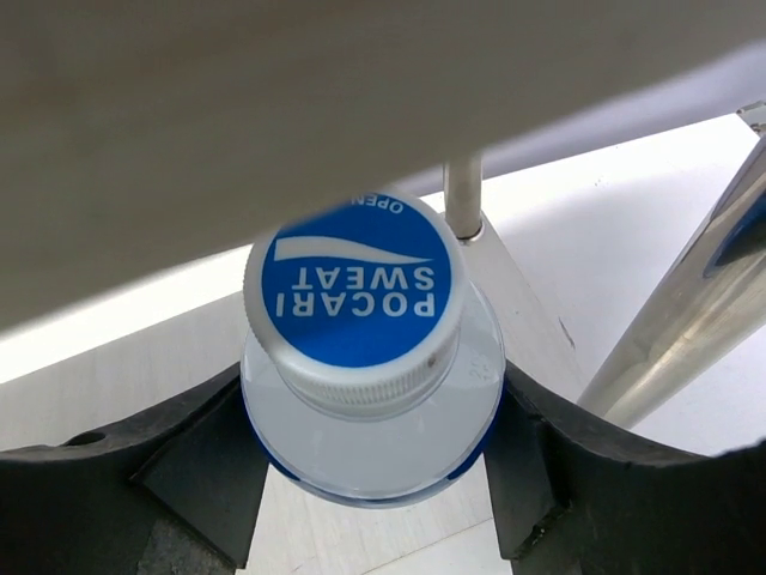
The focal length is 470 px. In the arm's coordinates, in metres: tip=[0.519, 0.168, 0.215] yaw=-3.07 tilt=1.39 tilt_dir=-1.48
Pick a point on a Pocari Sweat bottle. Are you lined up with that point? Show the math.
Pocari Sweat bottle: at (353, 301)
Going straight down, the gripper lands at: (376, 343)
Gap right in the picture ~ 0.010 m, ignoring height (the point only appears left of the landing spot because of the viewpoint)
Gap up in the picture ~ -0.020 m, ignoring height (the point only appears above the landing spot because of the viewpoint)
Picture right, in the arm's axes = (cos(yaw), sin(yaw)) = (cos(-3.07), sin(-3.07)) = (-0.997, -0.072)
Picture up, in the arm's axes = (-sin(yaw), cos(yaw)) = (0.072, -0.997)
Move = gap right * picture right + gap up * picture up = 0.010 * (-0.997, -0.072) + (-0.020) * (0.072, -0.997) = (-0.011, 0.019) m
New position = tip + move = (0.519, 0.168) + (-0.011, 0.019) = (0.508, 0.187) m
Length of the move = sqrt((-0.011)**2 + 0.019**2) = 0.022 m
Lined up (within 0.02 m)? 0.022 >= 0.02, so no
